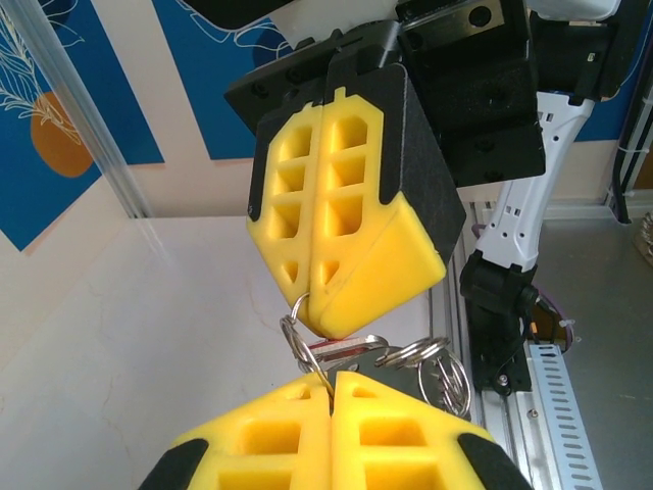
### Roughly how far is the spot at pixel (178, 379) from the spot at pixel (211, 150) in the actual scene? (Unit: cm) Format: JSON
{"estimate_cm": 46.9}

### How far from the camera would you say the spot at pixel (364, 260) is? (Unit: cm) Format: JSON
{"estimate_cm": 9.6}

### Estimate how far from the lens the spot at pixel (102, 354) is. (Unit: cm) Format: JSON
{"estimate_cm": 66.5}

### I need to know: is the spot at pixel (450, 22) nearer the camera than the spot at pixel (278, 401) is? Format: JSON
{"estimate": false}

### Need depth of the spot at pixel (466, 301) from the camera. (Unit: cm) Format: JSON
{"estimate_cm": 57.3}

